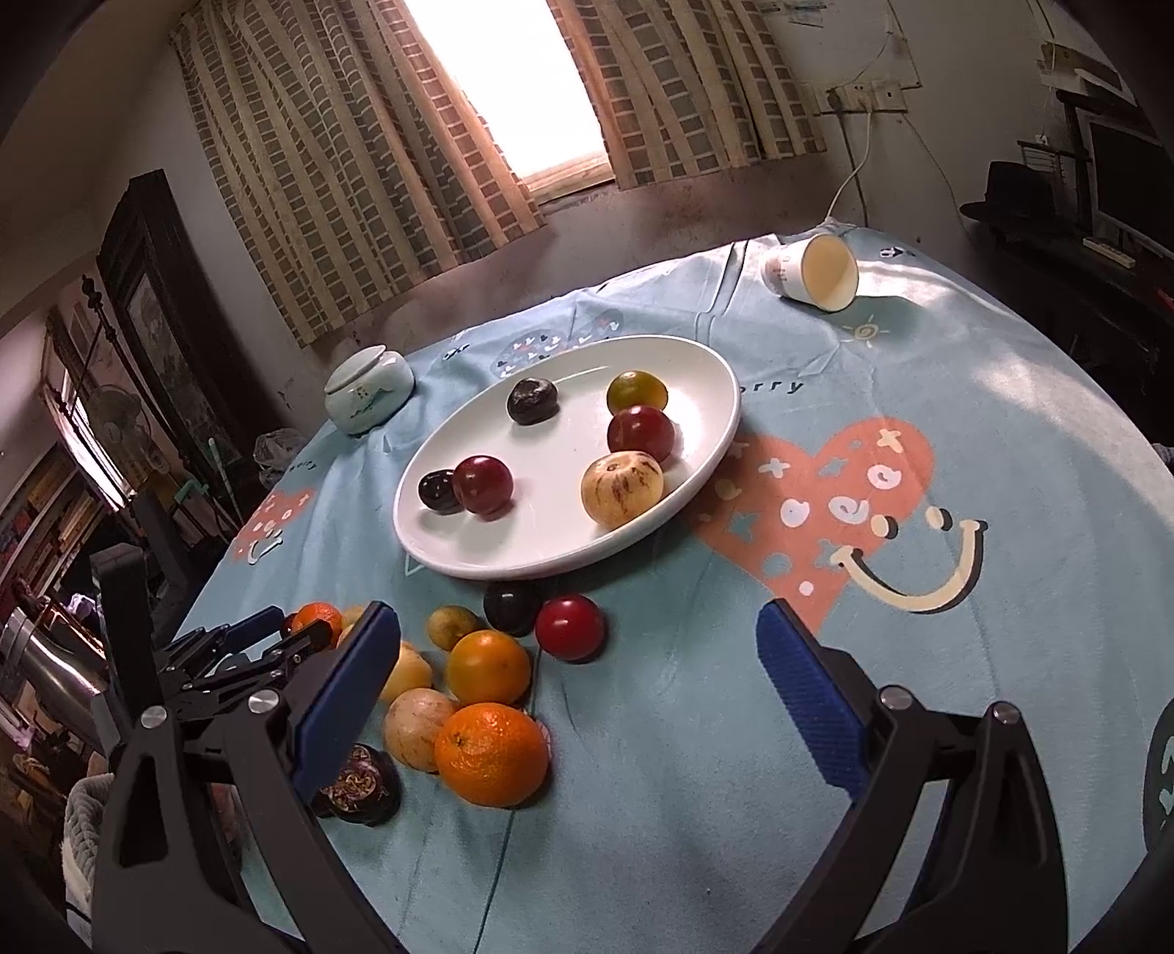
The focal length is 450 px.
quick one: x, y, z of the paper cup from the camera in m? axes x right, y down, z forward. (0.203, -0.183, 0.326)
